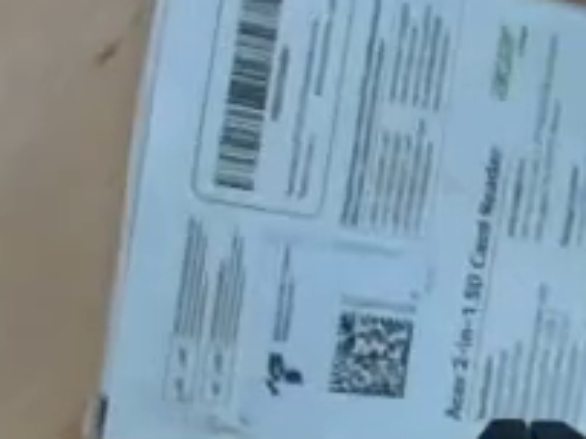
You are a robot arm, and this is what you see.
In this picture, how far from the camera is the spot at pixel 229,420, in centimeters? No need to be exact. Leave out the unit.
15
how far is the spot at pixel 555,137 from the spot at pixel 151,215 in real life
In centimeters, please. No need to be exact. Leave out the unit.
7
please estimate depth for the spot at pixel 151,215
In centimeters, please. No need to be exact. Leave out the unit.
15
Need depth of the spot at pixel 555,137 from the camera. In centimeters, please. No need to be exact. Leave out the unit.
16
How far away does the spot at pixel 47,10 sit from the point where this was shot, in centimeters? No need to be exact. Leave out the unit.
15
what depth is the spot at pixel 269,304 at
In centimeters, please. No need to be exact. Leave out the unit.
15
